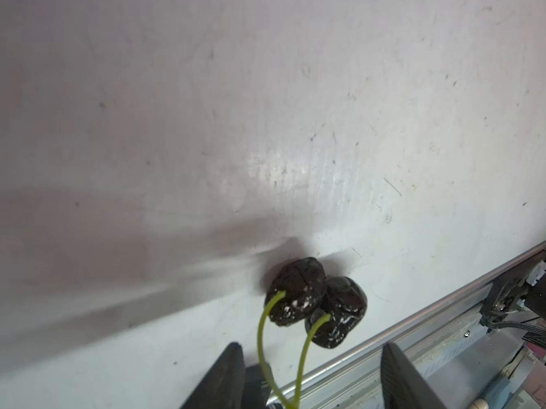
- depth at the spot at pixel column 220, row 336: 0.13 meters
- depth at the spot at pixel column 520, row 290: 0.30 meters
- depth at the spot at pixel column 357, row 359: 0.20 meters
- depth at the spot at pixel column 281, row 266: 0.12 meters
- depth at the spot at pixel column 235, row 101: 0.08 meters
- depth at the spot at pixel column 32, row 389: 0.10 meters
